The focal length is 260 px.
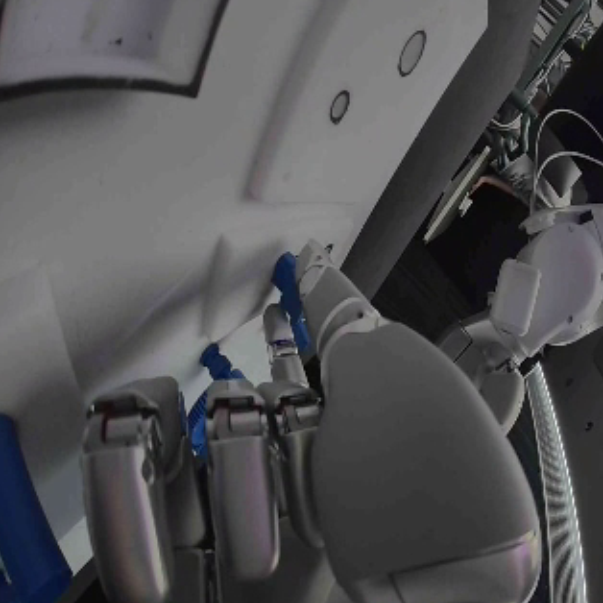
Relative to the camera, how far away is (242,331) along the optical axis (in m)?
0.179

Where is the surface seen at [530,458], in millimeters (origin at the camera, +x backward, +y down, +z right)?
(-1382, 983, 1880)

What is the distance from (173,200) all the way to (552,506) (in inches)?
94.97

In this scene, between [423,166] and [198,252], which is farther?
[423,166]

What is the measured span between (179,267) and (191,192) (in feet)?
0.086

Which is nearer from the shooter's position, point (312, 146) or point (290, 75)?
point (290, 75)

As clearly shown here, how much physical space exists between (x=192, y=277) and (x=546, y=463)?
262.4 cm

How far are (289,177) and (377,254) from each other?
0.324 metres

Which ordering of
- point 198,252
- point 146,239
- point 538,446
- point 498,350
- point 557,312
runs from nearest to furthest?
point 146,239 < point 198,252 < point 557,312 < point 498,350 < point 538,446

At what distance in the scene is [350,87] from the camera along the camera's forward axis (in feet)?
0.316

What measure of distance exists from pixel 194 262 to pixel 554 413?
2884 millimetres

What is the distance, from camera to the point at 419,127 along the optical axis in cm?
18.3

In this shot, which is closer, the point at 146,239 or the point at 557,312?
the point at 146,239

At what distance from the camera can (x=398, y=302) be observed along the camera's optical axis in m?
1.524

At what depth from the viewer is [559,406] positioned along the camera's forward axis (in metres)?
1.505

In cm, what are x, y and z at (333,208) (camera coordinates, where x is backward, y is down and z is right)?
(-16.8, -5.0, 2.0)

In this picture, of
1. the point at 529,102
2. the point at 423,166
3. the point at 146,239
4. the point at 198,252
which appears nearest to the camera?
the point at 146,239

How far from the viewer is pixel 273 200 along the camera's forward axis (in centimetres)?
11.1

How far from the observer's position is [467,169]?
125.3cm

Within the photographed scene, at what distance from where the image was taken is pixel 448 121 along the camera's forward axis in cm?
24.6

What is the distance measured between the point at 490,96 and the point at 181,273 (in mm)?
465

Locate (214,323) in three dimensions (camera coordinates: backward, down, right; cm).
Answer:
(-13.0, 0.8, -4.5)

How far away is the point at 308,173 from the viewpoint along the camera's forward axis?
0.117m
